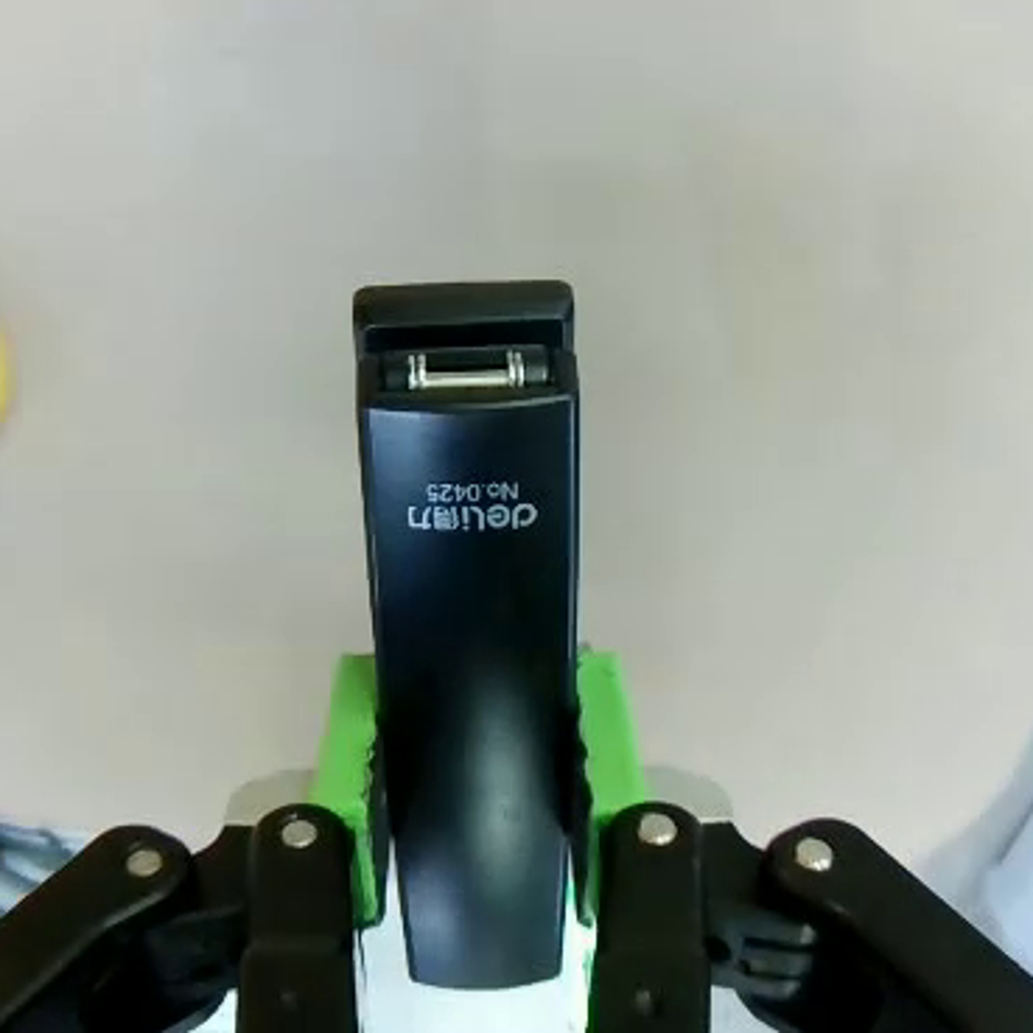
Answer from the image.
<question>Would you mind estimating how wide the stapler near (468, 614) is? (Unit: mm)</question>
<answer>24 millimeters</answer>
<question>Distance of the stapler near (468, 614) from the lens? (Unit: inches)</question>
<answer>4.7 inches</answer>
